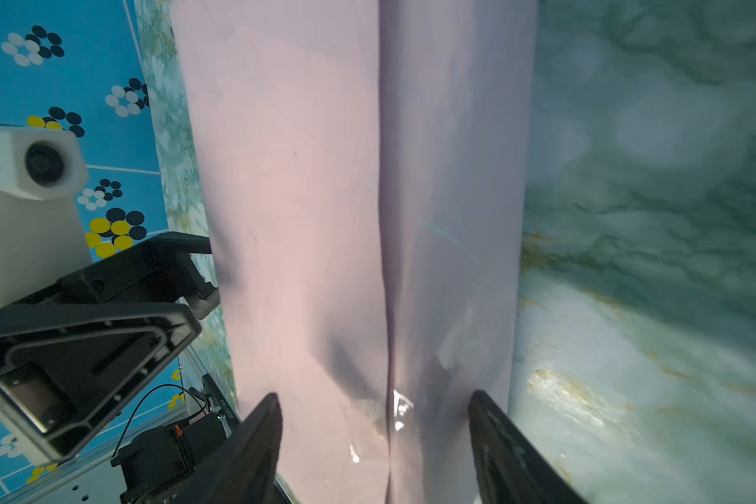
Query: Tell me the horizontal and vertical moves to align the end effector with the pink sheet at x=293, y=95.
Result: left 2cm, up 9cm
Query: how far forward must the claw go to be level with the pink sheet at x=293, y=95
Result: 2cm
